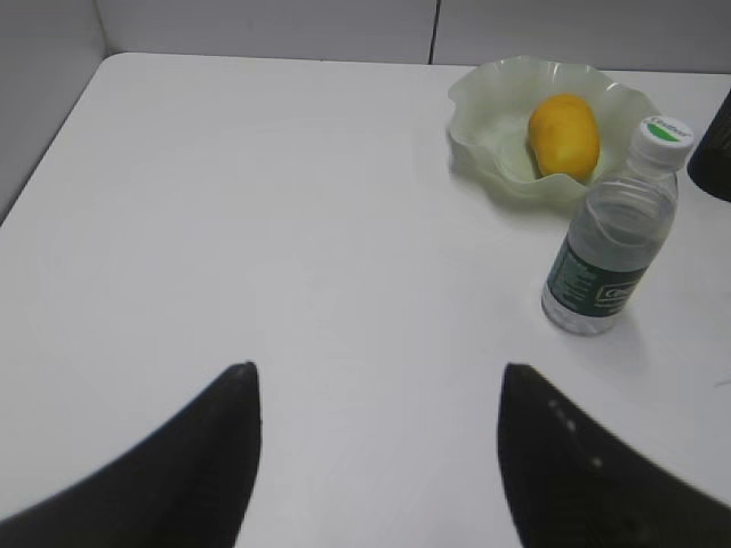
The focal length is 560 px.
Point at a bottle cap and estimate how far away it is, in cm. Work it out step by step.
Location: (660, 137)
Edge pixels: (652, 161), (673, 119)
Size in the image = sqrt((673 - 652)^2 + (161 - 119)^2) = 47 px
Actual size ≈ 2.9 cm
Depth = focal length * actual size / size in the image = 560 * 2.9 / 47 = 34.6 cm
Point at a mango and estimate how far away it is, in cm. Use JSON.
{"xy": [564, 137], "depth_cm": 52.0}
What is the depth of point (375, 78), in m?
0.665
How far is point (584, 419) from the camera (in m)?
0.093
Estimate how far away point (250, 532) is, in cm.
31.8
